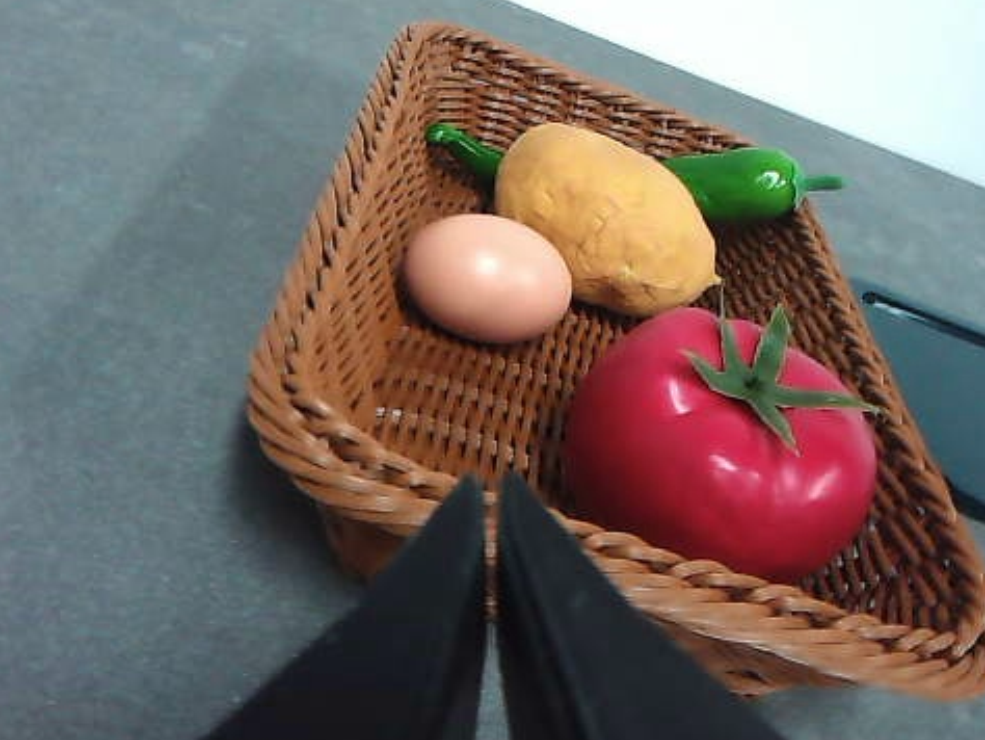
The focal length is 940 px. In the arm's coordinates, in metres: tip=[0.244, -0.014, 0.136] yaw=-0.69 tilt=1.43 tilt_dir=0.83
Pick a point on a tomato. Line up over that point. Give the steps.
Tomato: pixel (720, 443)
Going straight down, the gripper lands: below the image
Offset right in the image ~ 0.075 m
Offset up in the image ~ 0.093 m
Image right, in the arm's axes = (cos(yaw), sin(yaw)) = (cos(-0.69), sin(-0.69)) = (0.771, -0.637)
Image up, in the arm's axes = (-sin(yaw), cos(yaw)) = (0.637, 0.771)
Move = offset right * image right + offset up * image up = 0.075 * (0.771, -0.637) + 0.093 * (0.637, 0.771) = (0.117, 0.024) m
Goal = tip + move = (0.244, -0.014) + (0.117, 0.024) = (0.361, 0.010) m
Length of the move = sqrt(0.117**2 + 0.024**2) = 0.119 m
Already lined up (within 0.02 m)? 0.119 >= 0.02, so no
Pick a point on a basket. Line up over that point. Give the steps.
Basket: pixel (358, 271)
Going straight down, the gripper lands: below the image
Offset right in the image ~ -0.022 m
Offset up in the image ~ 0.146 m
Image right, in the arm's axes = (cos(yaw), sin(yaw)) = (cos(-0.69), sin(-0.69)) = (0.771, -0.637)
Image up, in the arm's axes = (-sin(yaw), cos(yaw)) = (0.637, 0.771)
Move = offset right * image right + offset up * image up = -0.022 * (0.771, -0.637) + 0.146 * (0.637, 0.771) = (0.076, 0.127) m
Goal = tip + move = (0.244, -0.014) + (0.076, 0.127) = (0.320, 0.113) m
Length of the move = sqrt(0.076**2 + 0.127**2) = 0.148 m
Already lined up (within 0.02 m)? 0.148 >= 0.02, so no
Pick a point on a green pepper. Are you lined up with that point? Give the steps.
Green pepper: pixel (740, 181)
Going straight down, the gripper lands: below the image
Offset right in the image ~ 0.123 m
Offset up in the image ~ 0.278 m
Image right, in the arm's axes = (cos(yaw), sin(yaw)) = (cos(-0.69), sin(-0.69)) = (0.771, -0.637)
Image up, in the arm's axes = (-sin(yaw), cos(yaw)) = (0.637, 0.771)
Move = offset right * image right + offset up * image up = 0.123 * (0.771, -0.637) + 0.278 * (0.637, 0.771) = (0.272, 0.136) m
Goal = tip + move = (0.244, -0.014) + (0.272, 0.136) = (0.516, 0.122) m
Length of the move = sqrt(0.272**2 + 0.136**2) = 0.304 m
Lined up (within 0.02 m)? 0.304 >= 0.02, so no
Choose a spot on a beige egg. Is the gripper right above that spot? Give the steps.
Beige egg: pixel (487, 277)
Going straight down, the gripper lands: below the image
Offset right in the image ~ 0.021 m
Offset up in the image ~ 0.178 m
Image right, in the arm's axes = (cos(yaw), sin(yaw)) = (cos(-0.69), sin(-0.69)) = (0.771, -0.637)
Image up, in the arm's axes = (-sin(yaw), cos(yaw)) = (0.637, 0.771)
Move = offset right * image right + offset up * image up = 0.021 * (0.771, -0.637) + 0.178 * (0.637, 0.771) = (0.130, 0.124) m
Goal = tip + move = (0.244, -0.014) + (0.130, 0.124) = (0.374, 0.110) m
Length of the move = sqrt(0.130**2 + 0.124**2) = 0.180 m
Lined up (within 0.02 m)? 0.180 >= 0.02, so no
